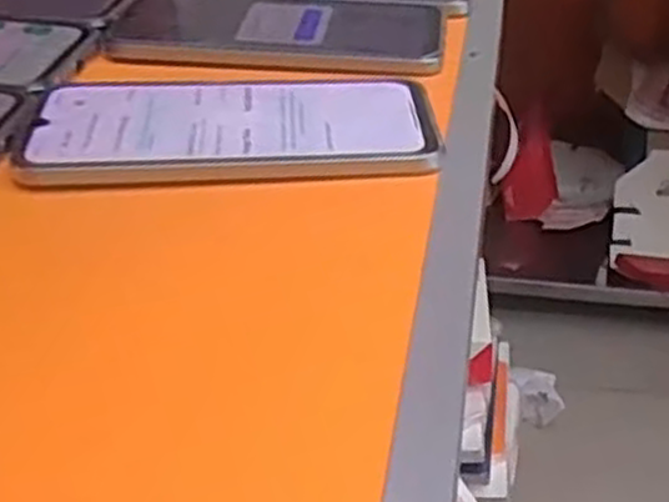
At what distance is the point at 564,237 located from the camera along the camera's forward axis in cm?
168.7

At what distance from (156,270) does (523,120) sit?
140.4 cm

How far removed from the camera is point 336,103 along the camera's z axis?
16.80 inches

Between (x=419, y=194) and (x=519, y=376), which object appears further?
(x=519, y=376)

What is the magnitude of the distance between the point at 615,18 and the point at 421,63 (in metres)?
1.633

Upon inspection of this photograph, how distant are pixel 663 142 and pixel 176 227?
1411 mm

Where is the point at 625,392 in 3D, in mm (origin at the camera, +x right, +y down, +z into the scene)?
(515, 250, 1544)

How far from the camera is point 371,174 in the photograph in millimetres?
385

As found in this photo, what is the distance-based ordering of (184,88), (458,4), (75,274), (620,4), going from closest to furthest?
(75,274) → (184,88) → (458,4) → (620,4)

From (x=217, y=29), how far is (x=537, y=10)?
4.718 ft

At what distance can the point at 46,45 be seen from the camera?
1.583 ft

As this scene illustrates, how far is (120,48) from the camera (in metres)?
0.483

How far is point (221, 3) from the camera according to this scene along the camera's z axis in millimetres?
534

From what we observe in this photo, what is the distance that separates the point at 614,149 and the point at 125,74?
5.240ft

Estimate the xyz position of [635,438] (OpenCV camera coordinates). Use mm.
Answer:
(487, 304, 1405)

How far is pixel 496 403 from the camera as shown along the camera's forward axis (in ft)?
3.520

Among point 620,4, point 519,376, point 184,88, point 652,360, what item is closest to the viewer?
point 184,88

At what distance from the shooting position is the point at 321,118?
16.25 inches

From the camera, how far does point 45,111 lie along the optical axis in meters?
0.422

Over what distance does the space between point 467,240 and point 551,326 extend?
129.6 centimetres

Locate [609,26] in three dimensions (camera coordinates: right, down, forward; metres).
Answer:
(0.605, -0.494, 1.971)

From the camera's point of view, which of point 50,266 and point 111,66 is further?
point 111,66

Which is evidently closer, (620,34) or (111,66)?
(111,66)
